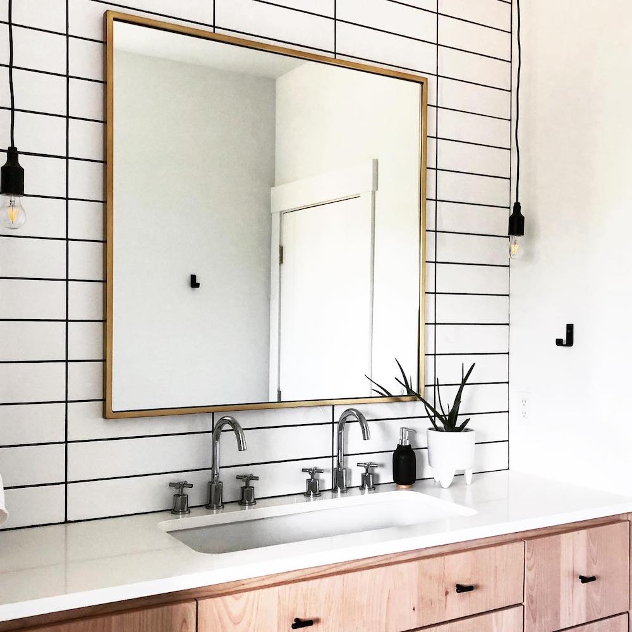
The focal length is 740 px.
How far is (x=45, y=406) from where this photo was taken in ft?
5.66

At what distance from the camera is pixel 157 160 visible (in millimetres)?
1840

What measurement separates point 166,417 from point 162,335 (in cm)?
21

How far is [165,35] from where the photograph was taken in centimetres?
185

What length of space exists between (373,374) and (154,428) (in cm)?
67

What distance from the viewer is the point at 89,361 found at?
69.9 inches

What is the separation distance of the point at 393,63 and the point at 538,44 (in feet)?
1.71

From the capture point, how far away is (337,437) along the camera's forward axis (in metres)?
2.09

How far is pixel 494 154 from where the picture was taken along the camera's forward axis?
2410mm

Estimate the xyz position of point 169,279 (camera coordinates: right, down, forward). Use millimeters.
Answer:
(-369, -92, 1858)

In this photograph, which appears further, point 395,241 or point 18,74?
point 395,241

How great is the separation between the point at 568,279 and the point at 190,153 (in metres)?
1.18

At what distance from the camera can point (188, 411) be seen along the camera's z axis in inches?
73.5

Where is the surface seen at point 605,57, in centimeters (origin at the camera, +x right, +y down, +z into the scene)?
(84, -75, 213)

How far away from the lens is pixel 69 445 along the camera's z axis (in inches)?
69.0

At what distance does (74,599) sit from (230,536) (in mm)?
605

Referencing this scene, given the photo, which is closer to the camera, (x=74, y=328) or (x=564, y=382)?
(x=74, y=328)

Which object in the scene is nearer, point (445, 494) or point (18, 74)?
point (18, 74)

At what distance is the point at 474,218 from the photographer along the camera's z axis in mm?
2367

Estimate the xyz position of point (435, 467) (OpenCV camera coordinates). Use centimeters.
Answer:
(34, 44, 212)

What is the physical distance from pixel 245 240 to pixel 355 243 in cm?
35
